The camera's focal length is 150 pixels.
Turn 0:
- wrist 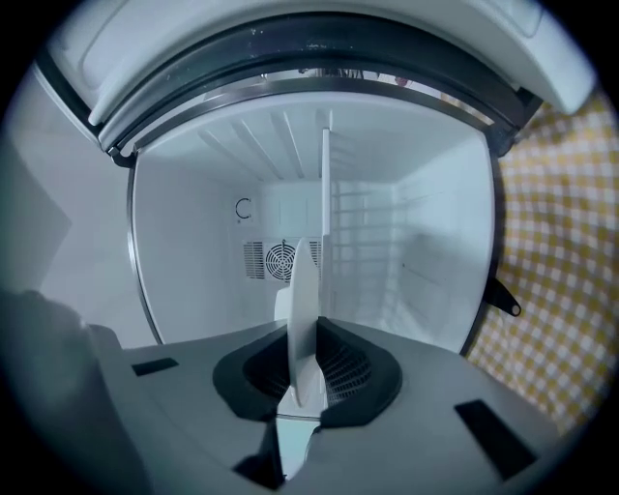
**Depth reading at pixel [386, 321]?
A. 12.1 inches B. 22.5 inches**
A.

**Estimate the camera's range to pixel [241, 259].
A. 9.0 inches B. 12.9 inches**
B.

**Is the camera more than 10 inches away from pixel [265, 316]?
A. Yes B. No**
A.

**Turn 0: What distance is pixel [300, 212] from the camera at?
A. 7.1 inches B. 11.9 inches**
B.

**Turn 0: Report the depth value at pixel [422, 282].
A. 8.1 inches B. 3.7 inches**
A.

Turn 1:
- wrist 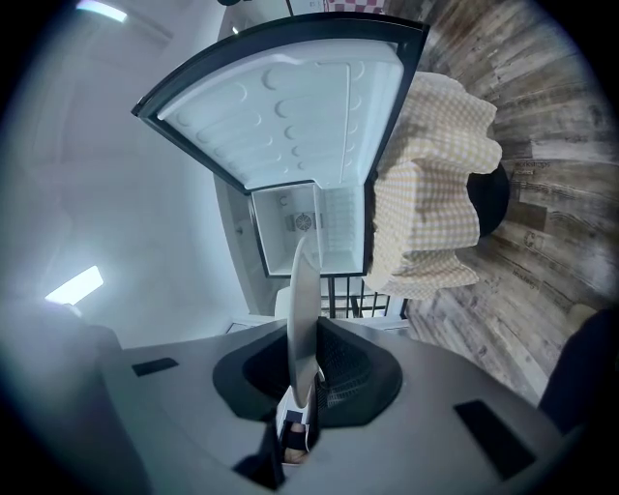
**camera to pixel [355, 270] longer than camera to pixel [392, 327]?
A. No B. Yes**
A.

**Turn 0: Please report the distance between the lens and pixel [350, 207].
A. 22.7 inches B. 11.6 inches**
B.

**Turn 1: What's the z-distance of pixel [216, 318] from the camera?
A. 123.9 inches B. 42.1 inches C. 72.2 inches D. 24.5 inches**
C.

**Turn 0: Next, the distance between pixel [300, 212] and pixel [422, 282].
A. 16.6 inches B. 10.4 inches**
B.

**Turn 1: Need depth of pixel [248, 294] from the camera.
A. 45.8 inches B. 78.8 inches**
B.

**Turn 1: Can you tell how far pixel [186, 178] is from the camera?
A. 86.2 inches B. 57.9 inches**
B.

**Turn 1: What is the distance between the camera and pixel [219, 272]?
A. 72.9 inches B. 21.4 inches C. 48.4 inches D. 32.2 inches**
A.

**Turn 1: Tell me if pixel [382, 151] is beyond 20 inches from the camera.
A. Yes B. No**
B.

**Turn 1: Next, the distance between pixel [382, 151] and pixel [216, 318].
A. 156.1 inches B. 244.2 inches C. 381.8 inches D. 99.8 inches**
D.

